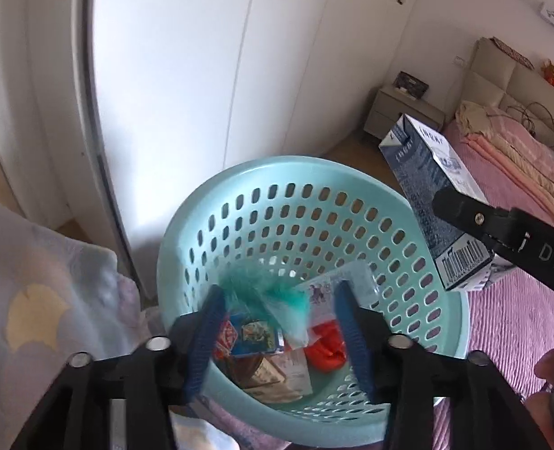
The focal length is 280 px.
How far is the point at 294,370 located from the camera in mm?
332

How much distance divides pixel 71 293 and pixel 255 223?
198 mm

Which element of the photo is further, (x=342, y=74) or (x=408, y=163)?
(x=342, y=74)

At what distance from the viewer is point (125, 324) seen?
19.3cm

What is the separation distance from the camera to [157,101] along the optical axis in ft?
1.392

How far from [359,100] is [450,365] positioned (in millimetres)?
1749

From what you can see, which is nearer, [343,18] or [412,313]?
[412,313]

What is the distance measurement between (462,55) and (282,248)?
2.012m

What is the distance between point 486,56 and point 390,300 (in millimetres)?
1840

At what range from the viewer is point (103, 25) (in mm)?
239

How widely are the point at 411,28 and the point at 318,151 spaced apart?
124.1 centimetres

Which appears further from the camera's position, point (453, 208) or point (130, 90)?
point (130, 90)

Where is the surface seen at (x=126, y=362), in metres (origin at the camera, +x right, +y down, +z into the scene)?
(-0.046, 0.042, 0.069)

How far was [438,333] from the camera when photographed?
0.718 ft

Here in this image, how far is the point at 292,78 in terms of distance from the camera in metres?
0.792

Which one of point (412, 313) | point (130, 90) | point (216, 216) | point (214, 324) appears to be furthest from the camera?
point (130, 90)

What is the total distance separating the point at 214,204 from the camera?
0.744ft

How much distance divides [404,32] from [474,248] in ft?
6.902

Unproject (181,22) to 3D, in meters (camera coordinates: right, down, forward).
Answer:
(-0.161, -0.335, 0.350)

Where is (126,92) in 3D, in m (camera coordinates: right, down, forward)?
(-0.237, -0.206, 0.352)

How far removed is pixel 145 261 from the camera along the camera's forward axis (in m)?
0.670

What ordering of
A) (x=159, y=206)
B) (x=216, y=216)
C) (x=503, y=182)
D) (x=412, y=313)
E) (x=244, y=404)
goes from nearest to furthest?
(x=244, y=404)
(x=216, y=216)
(x=412, y=313)
(x=159, y=206)
(x=503, y=182)

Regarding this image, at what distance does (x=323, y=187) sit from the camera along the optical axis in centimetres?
29.7
